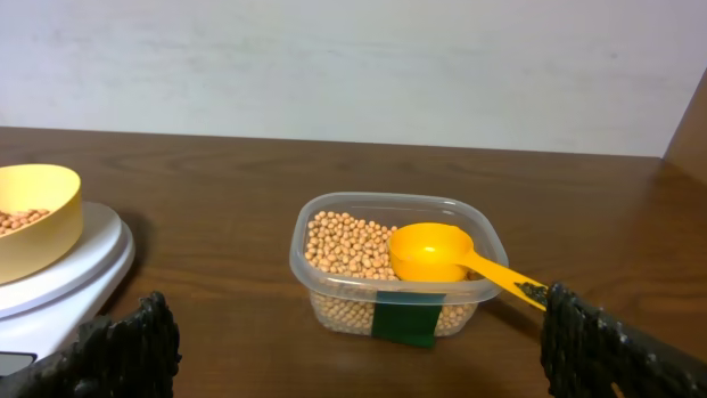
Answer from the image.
Relative to the camera, is the point at x=206, y=250 farther off than the point at x=486, y=314?
yes

Looking at this photo, what's the depth of the point at x=508, y=129? A rough figure will do.
61 centimeters

depth of the point at x=542, y=124
A rough figure will do.
61 centimeters

Which has the lower depth value, the point at x=225, y=21 or the point at x=405, y=321?
the point at x=405, y=321

Estimate how far from the lens the point at x=384, y=116 is. A rough figure will do.
60 centimeters

